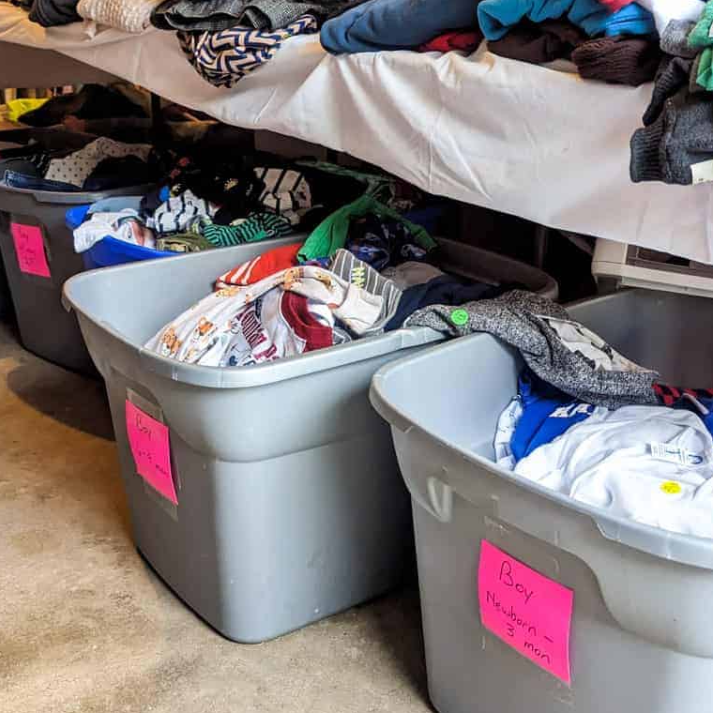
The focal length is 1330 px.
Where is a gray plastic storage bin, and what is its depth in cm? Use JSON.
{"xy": [261, 452], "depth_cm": 176.6}
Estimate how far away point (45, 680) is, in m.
1.85
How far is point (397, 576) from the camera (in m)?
2.00
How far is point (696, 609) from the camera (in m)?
1.34
